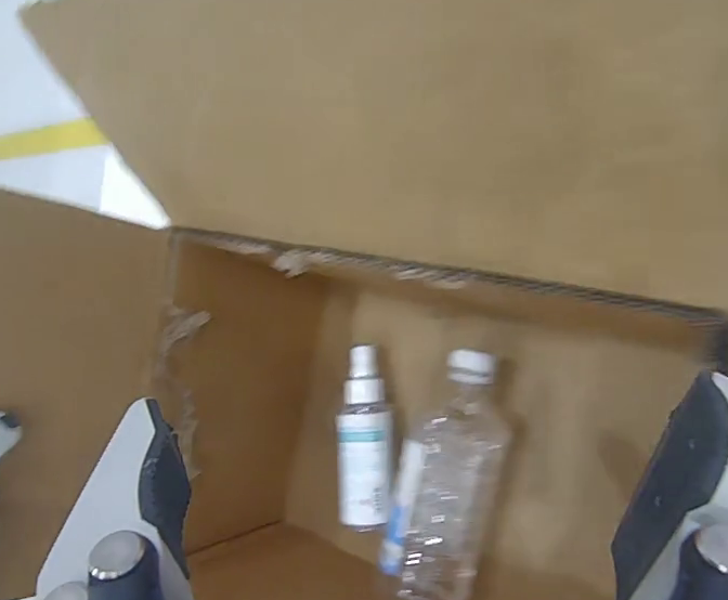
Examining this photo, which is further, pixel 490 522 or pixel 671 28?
pixel 490 522

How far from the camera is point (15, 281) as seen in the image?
0.277m

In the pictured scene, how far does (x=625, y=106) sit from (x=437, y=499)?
0.254 meters

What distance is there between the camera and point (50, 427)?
290mm

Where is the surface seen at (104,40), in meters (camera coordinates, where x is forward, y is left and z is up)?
(0.222, 0.100, 0.097)

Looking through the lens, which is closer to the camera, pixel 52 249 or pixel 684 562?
pixel 684 562

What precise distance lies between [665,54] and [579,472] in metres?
0.271

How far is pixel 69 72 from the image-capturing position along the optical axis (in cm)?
25.2

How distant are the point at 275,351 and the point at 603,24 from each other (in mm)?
326

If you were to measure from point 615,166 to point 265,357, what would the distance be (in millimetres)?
303

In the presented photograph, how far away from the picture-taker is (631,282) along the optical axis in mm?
175

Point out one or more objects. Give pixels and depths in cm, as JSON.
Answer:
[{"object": "bottles", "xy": [443, 478], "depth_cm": 31.5}]

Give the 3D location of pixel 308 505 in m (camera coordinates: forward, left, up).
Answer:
(0.436, 0.055, -0.180)

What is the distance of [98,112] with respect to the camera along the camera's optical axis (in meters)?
0.267

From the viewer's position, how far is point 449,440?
1.039 ft

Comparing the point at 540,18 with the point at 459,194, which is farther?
the point at 459,194

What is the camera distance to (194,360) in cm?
34.7

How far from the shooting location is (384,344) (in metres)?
0.417
